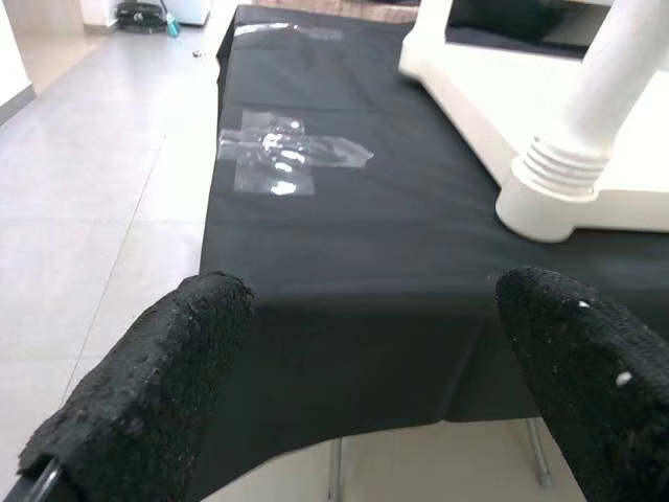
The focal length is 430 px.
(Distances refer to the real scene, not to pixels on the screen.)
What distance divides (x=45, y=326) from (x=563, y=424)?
4.058ft

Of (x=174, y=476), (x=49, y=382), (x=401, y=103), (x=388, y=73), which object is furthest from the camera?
(x=49, y=382)

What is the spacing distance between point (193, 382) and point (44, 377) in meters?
1.09

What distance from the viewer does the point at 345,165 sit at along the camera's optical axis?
1.129 feet

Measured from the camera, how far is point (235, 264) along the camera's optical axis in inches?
9.28

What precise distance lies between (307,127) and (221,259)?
202mm

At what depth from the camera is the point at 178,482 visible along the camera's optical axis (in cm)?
6.7

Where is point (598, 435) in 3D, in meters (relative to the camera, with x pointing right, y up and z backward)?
(0.040, -0.028, -0.065)

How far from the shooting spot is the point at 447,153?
39.3 cm

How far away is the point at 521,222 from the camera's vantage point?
0.954ft

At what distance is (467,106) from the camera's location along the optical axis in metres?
0.41

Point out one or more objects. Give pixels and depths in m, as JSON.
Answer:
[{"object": "ribbed collar", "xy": [559, 173], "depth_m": 0.272}]

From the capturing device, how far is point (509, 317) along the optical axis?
97 mm

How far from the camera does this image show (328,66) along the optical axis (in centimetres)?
57.1

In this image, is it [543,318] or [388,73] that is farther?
[388,73]

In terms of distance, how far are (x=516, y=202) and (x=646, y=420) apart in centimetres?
25.0

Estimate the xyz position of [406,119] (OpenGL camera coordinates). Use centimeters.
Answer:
(7.3, 13.8, -45.0)

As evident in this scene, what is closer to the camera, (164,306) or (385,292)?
(164,306)
